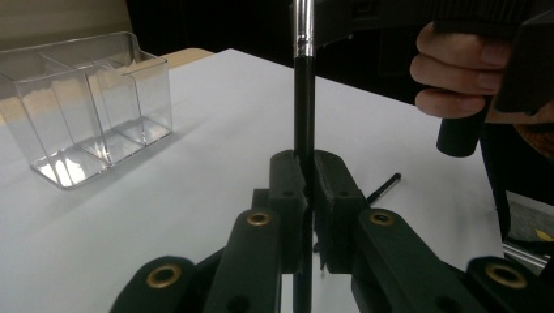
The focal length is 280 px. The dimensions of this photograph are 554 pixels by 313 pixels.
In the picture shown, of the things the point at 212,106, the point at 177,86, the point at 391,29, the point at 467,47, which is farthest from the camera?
the point at 177,86

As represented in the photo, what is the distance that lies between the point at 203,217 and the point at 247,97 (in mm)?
238

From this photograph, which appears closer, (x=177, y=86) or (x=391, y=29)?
(x=391, y=29)

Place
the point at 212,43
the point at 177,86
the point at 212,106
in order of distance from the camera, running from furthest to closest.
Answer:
the point at 212,43 > the point at 177,86 > the point at 212,106

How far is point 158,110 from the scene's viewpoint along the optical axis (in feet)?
0.975

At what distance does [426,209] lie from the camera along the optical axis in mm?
288

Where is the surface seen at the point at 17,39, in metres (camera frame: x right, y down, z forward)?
(-1.031, -0.467, 1.119)

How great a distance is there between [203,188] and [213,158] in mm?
46

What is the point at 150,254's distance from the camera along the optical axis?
0.678ft

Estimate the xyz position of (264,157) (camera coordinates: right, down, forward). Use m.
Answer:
(-0.015, 0.000, 0.318)

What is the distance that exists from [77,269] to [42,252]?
0.031 meters

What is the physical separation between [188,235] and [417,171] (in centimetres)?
26.7

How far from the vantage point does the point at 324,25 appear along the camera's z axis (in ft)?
0.473

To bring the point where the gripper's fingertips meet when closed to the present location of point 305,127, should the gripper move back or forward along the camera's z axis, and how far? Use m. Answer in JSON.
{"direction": "back", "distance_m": 0.024}

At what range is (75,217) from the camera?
0.223 meters

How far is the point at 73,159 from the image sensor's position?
0.775ft

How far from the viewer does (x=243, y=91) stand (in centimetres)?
44.2

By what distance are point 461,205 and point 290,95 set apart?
277 mm

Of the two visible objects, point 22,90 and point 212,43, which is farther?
point 212,43

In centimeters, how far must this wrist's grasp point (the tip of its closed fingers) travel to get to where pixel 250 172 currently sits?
18.5

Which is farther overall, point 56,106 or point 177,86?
point 177,86

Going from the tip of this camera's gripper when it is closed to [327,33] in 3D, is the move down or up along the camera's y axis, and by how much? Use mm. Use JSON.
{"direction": "up", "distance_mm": 72}

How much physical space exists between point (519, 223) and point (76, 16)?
2067mm

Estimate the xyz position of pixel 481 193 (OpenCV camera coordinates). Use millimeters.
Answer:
(232, 42, 320)

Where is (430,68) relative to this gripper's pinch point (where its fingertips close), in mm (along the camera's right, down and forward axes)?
(83, -61, 58)

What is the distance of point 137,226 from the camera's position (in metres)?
0.224

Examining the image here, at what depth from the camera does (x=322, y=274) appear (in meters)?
0.214
